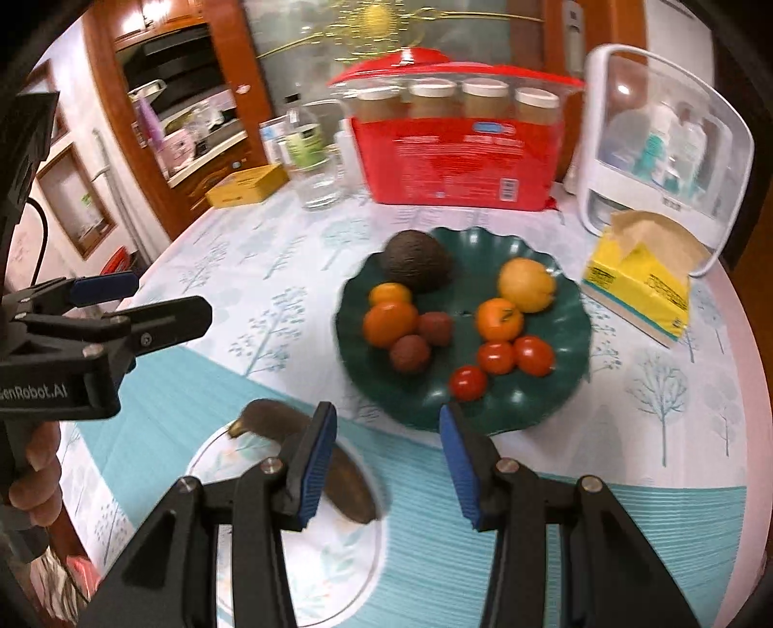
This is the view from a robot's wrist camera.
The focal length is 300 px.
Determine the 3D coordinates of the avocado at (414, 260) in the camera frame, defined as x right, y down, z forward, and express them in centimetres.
[2.5, -6.7, 27.1]

